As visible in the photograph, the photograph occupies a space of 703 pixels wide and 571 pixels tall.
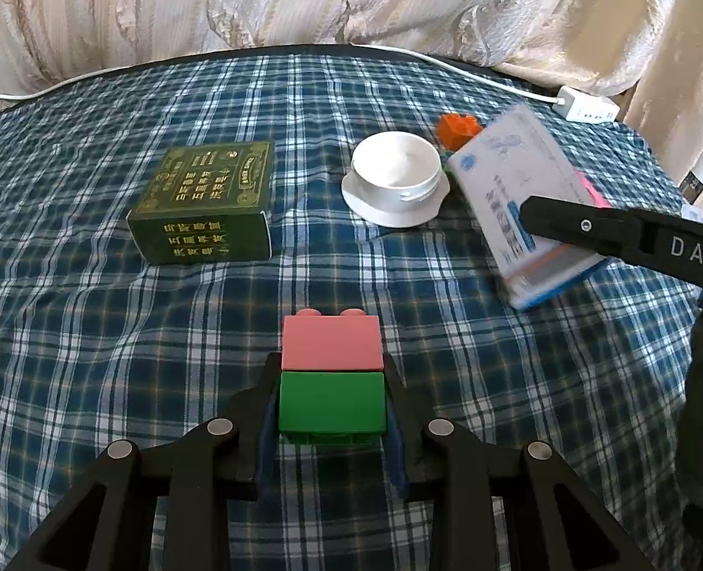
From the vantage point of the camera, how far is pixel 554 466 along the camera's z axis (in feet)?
0.198

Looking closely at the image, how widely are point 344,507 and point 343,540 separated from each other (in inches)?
0.52

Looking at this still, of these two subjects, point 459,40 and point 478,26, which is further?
point 459,40

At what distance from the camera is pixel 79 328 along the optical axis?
124 mm

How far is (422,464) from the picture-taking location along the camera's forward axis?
7.0cm

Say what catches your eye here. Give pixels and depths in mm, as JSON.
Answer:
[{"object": "green box", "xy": [204, 202], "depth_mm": 134}, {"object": "blue plaid cloth", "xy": [53, 342], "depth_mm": 117}, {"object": "white power strip", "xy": [587, 107], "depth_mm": 351}, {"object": "white lid", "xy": [396, 178], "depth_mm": 179}]

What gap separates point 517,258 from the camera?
0.501 feet

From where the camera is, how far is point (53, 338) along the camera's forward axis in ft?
0.387

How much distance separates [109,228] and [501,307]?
0.744 ft

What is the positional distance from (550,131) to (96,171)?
460 mm

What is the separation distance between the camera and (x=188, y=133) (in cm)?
22.3

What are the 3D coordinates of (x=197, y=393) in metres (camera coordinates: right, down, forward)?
(-0.061, 0.044, 0.120)

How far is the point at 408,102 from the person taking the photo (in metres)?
0.289

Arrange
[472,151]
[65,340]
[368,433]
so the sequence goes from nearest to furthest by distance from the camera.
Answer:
[368,433], [65,340], [472,151]

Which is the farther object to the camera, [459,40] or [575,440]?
[459,40]

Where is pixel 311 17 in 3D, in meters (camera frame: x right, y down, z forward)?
(-0.044, -0.338, 0.325)

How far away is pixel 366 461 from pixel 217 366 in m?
0.070

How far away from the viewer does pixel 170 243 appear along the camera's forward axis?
14.0 cm
